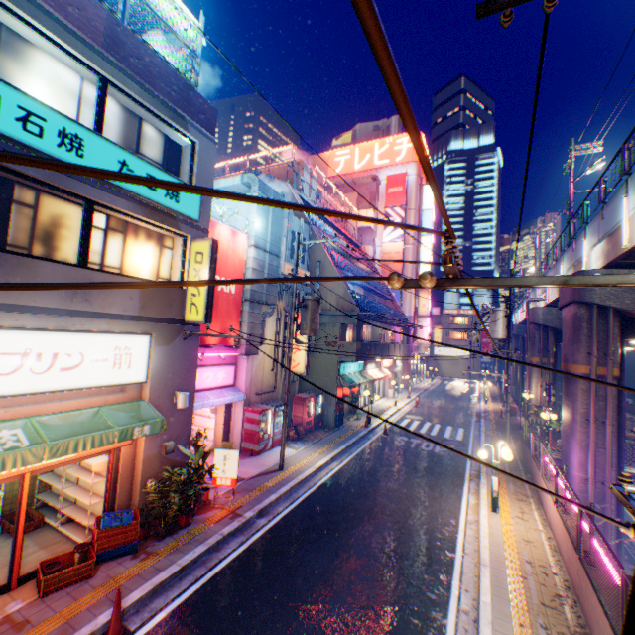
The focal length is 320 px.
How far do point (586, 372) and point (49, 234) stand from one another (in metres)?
19.5

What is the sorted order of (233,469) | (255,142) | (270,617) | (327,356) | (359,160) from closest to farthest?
(270,617)
(233,469)
(327,356)
(359,160)
(255,142)

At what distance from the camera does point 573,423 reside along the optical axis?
1416 cm

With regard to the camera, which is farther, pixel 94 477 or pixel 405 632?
pixel 94 477

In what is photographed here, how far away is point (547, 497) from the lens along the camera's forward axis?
1048cm

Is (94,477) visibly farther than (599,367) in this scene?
No

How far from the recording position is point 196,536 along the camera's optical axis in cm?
856

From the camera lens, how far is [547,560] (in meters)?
8.53

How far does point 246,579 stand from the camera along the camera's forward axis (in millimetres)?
7438

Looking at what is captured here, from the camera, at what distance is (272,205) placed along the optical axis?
1680 millimetres

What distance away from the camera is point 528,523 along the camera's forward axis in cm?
1029

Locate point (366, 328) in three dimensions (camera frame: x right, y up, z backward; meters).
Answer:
(4.11, -0.95, -26.56)

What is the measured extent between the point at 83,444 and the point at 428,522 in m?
10.1

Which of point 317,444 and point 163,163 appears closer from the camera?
point 163,163

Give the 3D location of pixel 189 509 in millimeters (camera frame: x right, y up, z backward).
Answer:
(-3731, -5574, -9219)

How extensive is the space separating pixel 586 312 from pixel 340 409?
13.8 meters

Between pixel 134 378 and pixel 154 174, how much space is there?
547cm

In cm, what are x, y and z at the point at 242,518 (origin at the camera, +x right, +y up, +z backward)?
(-225, -603, -952)

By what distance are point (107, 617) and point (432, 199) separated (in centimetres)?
4492

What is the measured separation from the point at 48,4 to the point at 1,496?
1175 centimetres

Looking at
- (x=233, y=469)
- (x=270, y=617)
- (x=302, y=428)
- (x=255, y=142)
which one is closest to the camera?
(x=270, y=617)

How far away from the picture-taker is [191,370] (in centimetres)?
991

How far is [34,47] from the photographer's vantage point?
6734mm
